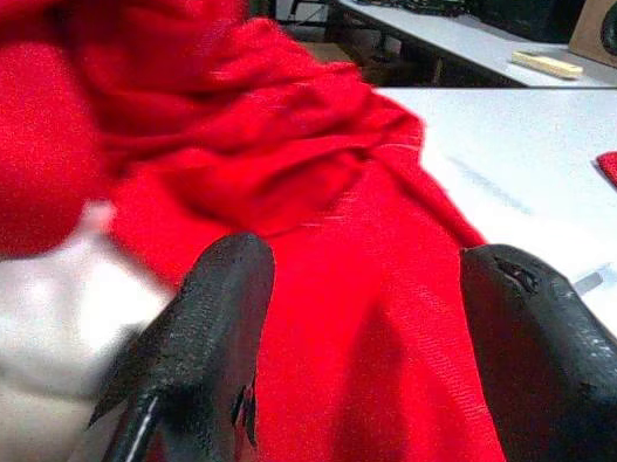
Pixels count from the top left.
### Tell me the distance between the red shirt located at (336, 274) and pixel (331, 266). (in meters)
0.004 m.

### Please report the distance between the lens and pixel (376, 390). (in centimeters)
13.3 cm.

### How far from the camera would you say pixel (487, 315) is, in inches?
3.4 in.

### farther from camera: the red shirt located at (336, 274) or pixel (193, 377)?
The red shirt located at (336, 274).

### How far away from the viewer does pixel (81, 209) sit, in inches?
6.2 in.

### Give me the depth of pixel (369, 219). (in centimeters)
19.8 cm.

